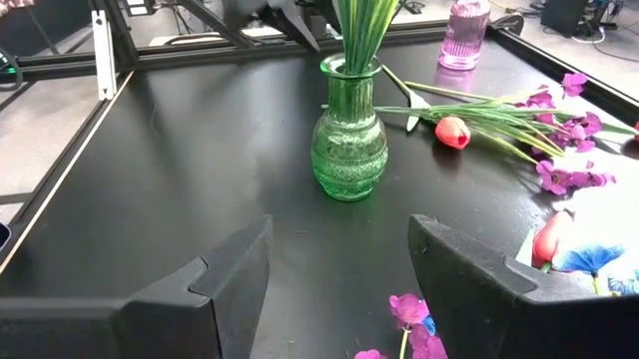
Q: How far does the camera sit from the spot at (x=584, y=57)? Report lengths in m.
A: 2.544 meters
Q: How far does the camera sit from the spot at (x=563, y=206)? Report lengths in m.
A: 0.312 meters
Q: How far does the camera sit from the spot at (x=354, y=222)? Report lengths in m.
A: 0.308 meters
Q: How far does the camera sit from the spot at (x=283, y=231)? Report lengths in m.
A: 0.303 meters
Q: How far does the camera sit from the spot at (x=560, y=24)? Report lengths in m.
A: 2.960 meters
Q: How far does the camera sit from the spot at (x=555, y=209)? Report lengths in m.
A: 0.309 meters
